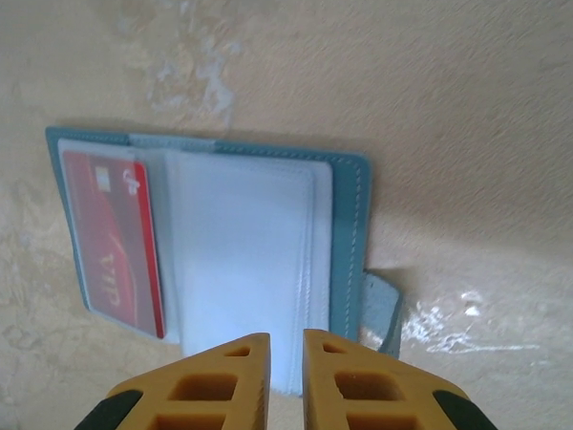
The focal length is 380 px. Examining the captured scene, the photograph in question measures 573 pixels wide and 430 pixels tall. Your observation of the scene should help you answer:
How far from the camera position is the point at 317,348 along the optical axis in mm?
81

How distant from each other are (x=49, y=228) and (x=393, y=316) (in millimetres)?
193

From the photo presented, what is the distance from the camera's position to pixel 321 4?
11.2 cm

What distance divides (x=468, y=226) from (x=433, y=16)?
60 mm

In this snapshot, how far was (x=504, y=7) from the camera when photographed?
3.65 inches

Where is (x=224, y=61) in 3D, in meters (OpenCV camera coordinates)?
(-0.022, -0.054, 0.132)

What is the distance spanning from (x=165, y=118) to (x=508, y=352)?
148 millimetres

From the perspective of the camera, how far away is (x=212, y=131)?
0.469 ft

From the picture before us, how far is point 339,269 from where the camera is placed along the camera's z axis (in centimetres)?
13.4

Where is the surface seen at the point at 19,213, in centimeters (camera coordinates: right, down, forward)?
(-15.9, -0.1, 22.2)

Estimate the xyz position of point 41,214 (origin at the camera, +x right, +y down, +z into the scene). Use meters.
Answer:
(-0.139, 0.000, 0.212)

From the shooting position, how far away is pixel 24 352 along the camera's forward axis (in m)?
0.277

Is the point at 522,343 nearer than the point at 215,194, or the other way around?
the point at 522,343

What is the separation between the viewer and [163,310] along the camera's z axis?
0.594ft

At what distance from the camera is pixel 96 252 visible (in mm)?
191

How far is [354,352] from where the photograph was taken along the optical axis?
0.258 ft

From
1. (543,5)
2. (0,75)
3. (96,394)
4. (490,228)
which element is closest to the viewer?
(543,5)

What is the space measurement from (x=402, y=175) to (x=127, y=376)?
0.657ft

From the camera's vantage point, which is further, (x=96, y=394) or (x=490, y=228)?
(x=96, y=394)

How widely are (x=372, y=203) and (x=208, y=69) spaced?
76 millimetres

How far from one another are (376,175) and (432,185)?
1.7cm

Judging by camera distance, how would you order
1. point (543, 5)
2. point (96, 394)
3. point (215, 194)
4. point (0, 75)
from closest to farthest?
point (543, 5)
point (215, 194)
point (0, 75)
point (96, 394)

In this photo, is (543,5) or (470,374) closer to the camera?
(543,5)
